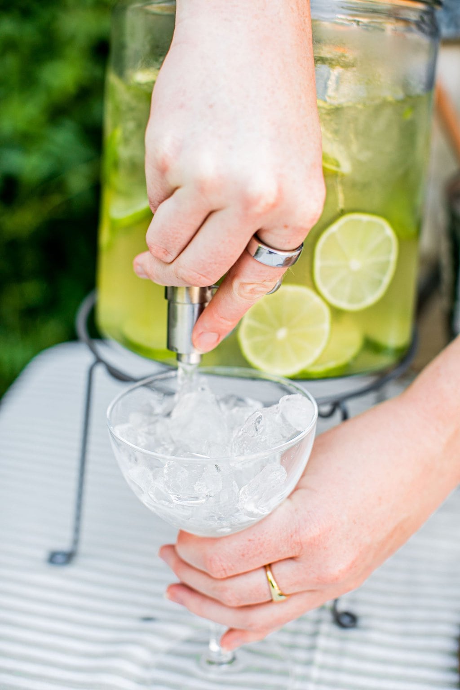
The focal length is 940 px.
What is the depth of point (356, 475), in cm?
47.8
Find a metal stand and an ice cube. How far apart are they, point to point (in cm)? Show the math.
Metal stand: at (114, 371), depth ≈ 52.8 cm
Ice cube: at (198, 423), depth ≈ 45.3 cm
Gap across the image ≈ 5.5 cm
Depth gap = 52.8 − 45.3 = 7.5 cm
Total distance = √(gap across the image² + depth gap²) = √(5.5² + 7.5²) = 9.3 cm
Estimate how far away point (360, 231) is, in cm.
50.4
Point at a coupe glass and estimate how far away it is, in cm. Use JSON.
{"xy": [215, 505], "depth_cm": 42.1}
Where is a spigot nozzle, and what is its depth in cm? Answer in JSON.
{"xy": [185, 319], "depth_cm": 44.0}
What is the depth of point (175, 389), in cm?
48.7
